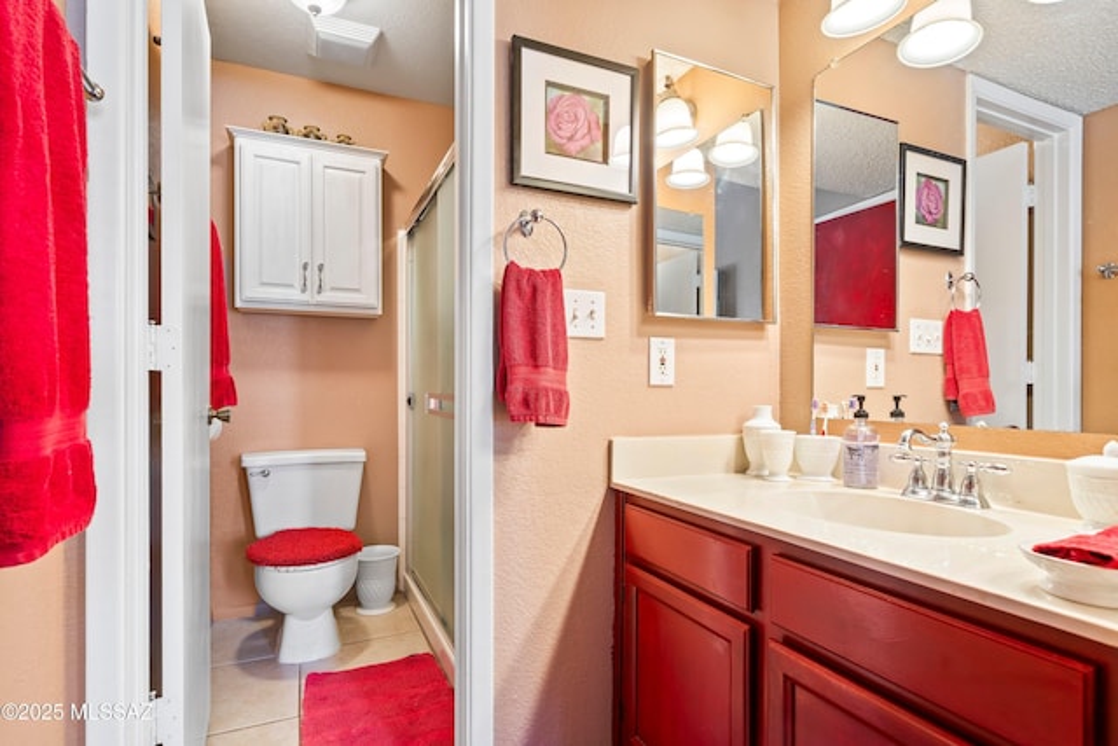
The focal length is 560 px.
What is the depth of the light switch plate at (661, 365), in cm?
159.5
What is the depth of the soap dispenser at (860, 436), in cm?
141.6
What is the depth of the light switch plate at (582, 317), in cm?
149.6
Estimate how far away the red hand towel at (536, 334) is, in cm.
133.8
